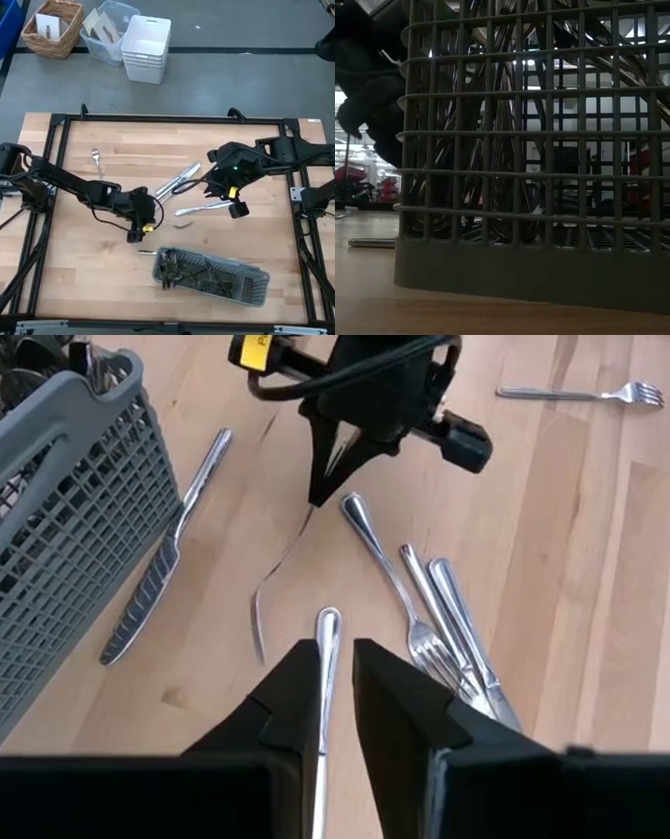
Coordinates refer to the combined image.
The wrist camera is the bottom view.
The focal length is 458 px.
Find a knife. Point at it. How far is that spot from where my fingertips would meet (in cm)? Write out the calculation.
Where the fingertips would meet: at (334, 664), depth ~ 10.9 cm
Knife: at (169, 547), depth ~ 37.3 cm
Ahead = object depth - fingertip depth = 37.3 - 10.9 = 26.4 cm
Right of the fingertips ~ -11.0 cm
Down from the fingertips ~ -5.0 cm
Total distance = sqrt(ahead**2 + right**2 + down**2) = sqrt(26.4**2 + (-11.0)**2 + (-5.0)**2) = 29.0 cm
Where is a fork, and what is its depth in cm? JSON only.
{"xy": [256, 616], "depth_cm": 36.5}
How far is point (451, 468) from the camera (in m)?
0.416
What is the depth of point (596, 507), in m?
0.416
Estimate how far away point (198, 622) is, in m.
0.360
